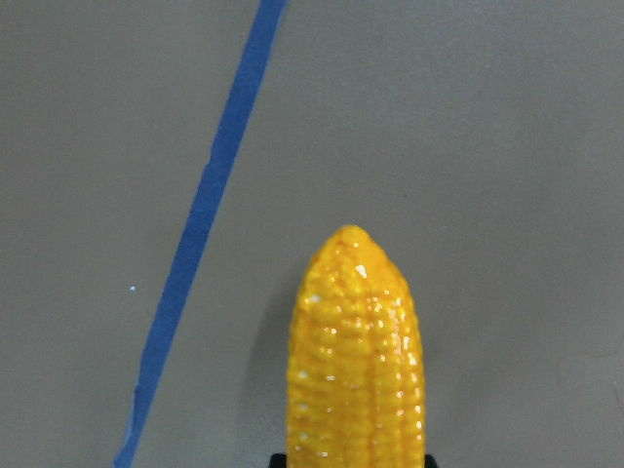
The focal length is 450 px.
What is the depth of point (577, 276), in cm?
17.7
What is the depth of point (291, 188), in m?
0.17
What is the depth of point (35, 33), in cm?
16.7
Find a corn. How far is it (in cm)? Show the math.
Pixel: (356, 379)
Opposite edges: (290, 346), (420, 346)
Span in the image = 420 - 290 = 130 px
Real span ≈ 3.8 cm
Distance = focal length · real span / span in the image = 450 · 3.8 / 130 = 13.2 cm
